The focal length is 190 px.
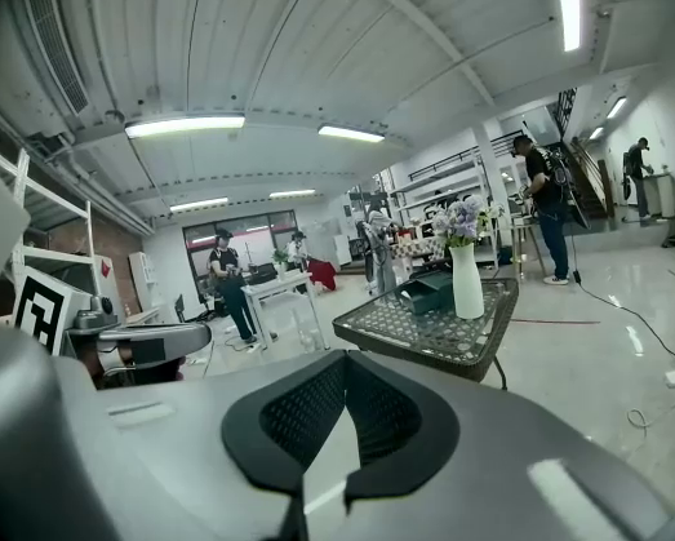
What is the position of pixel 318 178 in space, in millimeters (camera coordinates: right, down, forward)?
(-518, -2342, 4682)

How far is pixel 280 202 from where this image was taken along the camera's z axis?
5595 mm

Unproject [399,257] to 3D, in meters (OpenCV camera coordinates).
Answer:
(0.874, -0.179, 2.658)

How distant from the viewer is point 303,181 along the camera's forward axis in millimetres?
4528

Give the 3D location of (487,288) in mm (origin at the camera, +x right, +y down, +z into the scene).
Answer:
(626, 84, 688)

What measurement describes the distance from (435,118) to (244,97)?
316.8 centimetres

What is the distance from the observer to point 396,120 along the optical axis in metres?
2.722

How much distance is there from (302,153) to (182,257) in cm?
418.5

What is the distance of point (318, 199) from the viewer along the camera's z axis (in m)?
5.953

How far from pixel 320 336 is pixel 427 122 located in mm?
3986

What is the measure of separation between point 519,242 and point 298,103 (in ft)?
11.237

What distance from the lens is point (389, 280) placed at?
2815 mm

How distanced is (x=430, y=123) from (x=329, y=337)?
4077 mm

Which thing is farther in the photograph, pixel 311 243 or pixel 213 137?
pixel 311 243

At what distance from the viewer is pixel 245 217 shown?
17.437 ft

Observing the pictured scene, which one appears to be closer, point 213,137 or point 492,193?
point 213,137

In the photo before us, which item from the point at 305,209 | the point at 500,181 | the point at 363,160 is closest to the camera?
the point at 500,181

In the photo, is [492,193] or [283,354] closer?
[283,354]

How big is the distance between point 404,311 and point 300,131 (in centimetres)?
308.9

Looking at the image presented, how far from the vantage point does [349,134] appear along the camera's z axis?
2.435m

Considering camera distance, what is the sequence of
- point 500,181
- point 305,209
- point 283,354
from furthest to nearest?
point 305,209, point 500,181, point 283,354

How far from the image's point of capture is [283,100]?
1.841 meters

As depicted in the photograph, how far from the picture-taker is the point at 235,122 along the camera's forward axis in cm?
158.9
